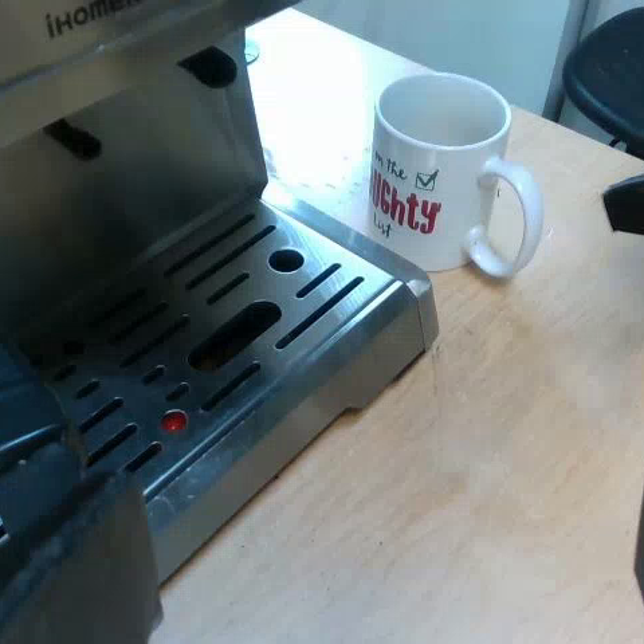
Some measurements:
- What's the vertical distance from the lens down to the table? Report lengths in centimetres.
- 34.6 centimeters
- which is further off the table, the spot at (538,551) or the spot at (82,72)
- The spot at (82,72)
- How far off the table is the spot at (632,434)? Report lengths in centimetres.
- 0.0 centimeters
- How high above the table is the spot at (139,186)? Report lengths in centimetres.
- 10.1 centimeters
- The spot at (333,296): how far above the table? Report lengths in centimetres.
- 5.7 centimeters
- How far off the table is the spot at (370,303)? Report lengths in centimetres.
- 5.7 centimeters
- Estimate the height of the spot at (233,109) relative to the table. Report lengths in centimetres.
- 11.5 centimeters
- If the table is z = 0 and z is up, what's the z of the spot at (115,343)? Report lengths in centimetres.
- 5.6 centimeters
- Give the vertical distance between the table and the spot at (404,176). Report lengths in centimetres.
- 7.0 centimeters
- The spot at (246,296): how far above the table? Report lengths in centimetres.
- 5.7 centimeters
